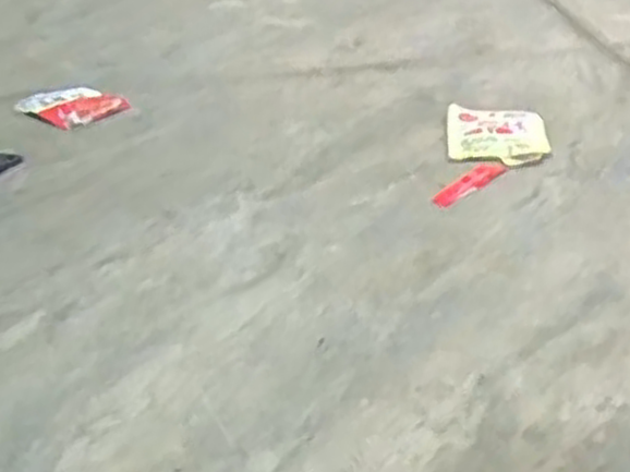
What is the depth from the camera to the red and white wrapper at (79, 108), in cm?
96.1
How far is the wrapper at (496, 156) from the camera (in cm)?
76.7
